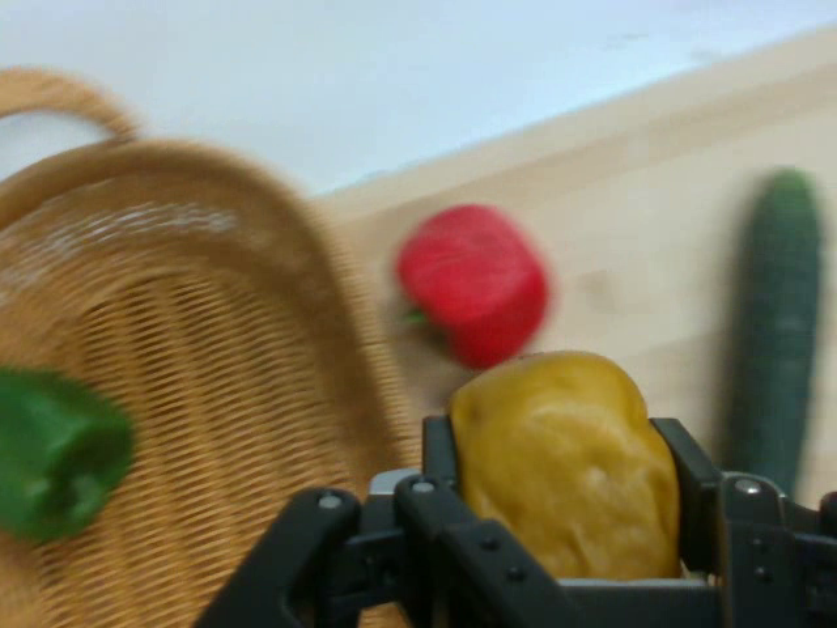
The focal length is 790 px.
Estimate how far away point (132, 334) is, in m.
0.42
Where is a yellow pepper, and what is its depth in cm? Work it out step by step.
Position in the image: (566, 461)
Edges: (462, 488), (672, 455)
Size in the image = sqrt((672 - 462)^2 + (488 - 455)^2) = 213 px
Real size: about 4.1 cm
Distance from the camera = focal length * real size / size in the image = 790 * 4.1 / 213 = 15.2 cm
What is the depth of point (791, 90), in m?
0.42
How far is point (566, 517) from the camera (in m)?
0.14
